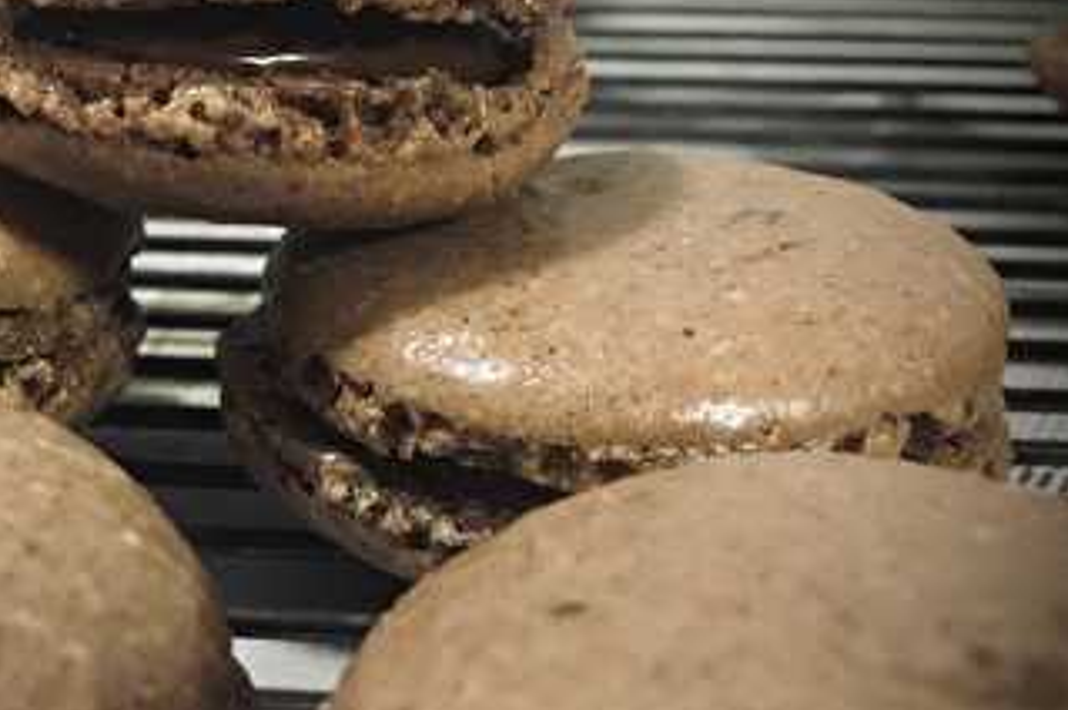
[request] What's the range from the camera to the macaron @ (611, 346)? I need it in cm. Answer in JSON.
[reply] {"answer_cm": 15.5}
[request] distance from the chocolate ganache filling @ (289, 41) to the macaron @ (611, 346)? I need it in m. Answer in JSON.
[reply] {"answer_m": 0.027}
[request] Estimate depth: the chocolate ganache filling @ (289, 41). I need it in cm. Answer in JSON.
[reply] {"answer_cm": 15.7}
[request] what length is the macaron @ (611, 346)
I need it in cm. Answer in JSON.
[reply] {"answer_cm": 4.8}
